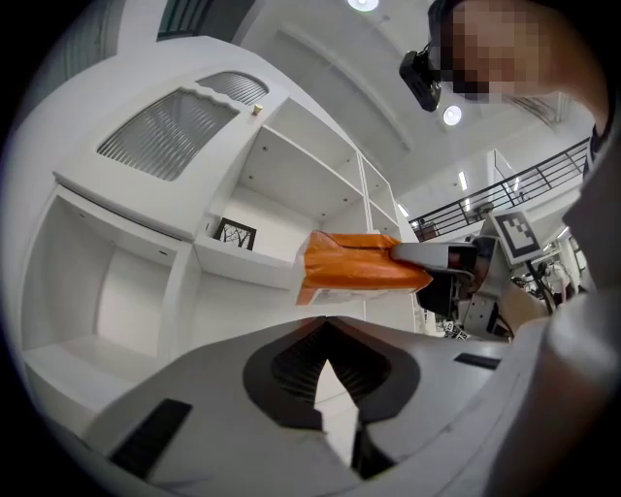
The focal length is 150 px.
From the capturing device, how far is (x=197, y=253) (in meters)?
0.184

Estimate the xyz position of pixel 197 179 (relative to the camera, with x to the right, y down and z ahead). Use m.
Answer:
(-0.165, -0.092, 0.158)

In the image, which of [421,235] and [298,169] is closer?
[298,169]

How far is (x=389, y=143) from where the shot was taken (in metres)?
2.693

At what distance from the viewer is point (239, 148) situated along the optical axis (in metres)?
0.214

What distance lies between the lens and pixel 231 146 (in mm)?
205

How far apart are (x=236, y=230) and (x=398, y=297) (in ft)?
2.155

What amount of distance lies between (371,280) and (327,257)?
48 mm

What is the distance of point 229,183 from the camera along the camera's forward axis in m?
0.272

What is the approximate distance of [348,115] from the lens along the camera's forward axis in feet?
7.498

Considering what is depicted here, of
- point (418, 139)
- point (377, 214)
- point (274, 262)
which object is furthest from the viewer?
point (418, 139)

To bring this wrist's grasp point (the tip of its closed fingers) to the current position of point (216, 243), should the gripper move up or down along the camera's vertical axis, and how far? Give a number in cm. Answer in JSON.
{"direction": "up", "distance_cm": 5.7}

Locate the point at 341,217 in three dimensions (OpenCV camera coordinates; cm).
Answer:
(9.1, -10.5, 54.0)

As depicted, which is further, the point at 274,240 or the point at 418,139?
the point at 418,139

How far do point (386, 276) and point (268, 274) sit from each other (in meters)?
0.212

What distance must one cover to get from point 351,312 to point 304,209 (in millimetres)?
479

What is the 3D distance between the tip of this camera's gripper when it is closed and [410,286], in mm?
109

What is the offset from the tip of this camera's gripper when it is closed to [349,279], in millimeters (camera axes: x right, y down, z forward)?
(22, -23, 20)

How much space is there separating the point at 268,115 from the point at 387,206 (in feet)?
2.152

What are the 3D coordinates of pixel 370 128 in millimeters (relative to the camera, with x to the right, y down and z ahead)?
(1110, -2454, 2475)

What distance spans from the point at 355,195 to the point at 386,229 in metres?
0.287

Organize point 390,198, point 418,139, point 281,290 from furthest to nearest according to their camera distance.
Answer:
point 418,139, point 390,198, point 281,290

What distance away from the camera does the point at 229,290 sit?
34.8 centimetres

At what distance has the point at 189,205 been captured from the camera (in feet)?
0.481

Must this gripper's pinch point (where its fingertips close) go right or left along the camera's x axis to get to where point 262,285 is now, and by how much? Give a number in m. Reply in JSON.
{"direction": "left", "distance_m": 0.169}

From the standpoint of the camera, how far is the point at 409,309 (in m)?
0.502

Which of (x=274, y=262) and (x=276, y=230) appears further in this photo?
(x=276, y=230)
